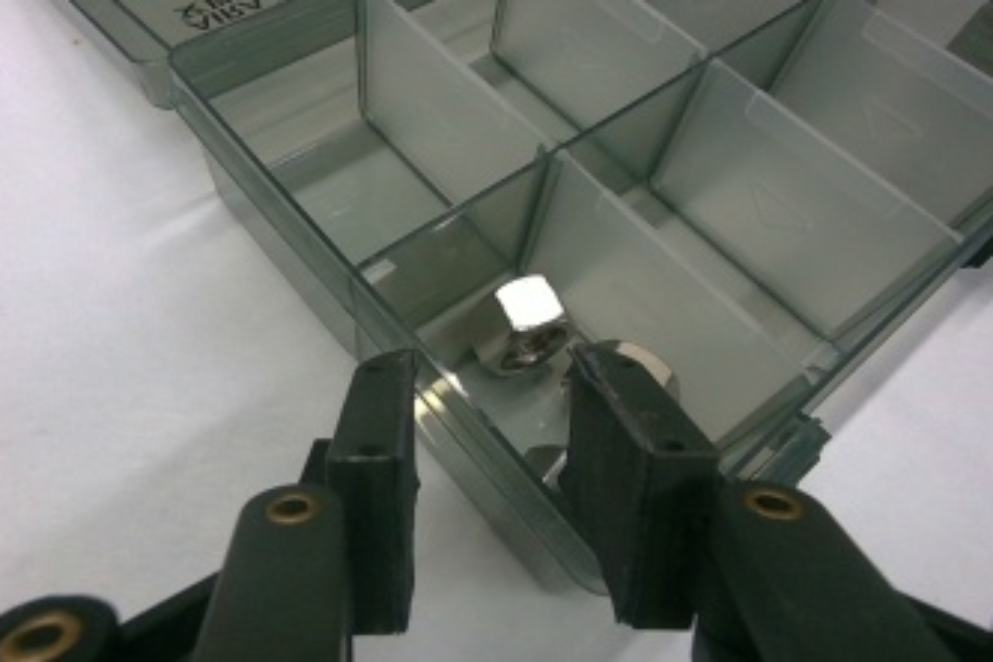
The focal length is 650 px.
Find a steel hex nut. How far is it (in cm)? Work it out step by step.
Location: (520, 326)
Endpoints: (476, 347), (561, 305)
Size in the image = sqrt((561 - 476)**2 + (347 - 305)**2) = 95 px
Actual size ~ 1.9 cm
Distance from the camera = focal length * actual size / size in the image = 650 * 1.9 / 95 = 13.0 cm
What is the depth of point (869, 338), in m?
0.113
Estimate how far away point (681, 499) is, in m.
0.068
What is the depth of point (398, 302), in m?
0.124
